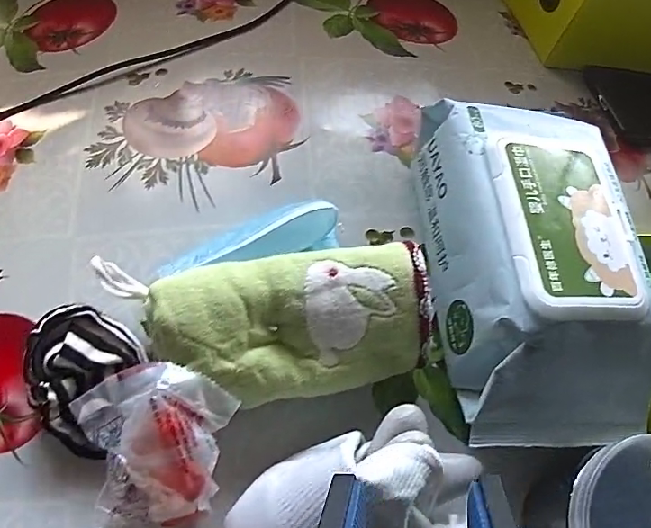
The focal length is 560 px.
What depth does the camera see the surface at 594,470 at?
7.1 inches
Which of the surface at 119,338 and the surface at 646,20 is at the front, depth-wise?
the surface at 119,338
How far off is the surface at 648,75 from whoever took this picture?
15.3 inches
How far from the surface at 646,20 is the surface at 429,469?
14.1 inches
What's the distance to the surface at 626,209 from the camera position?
9.5 inches
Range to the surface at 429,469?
7.4 inches
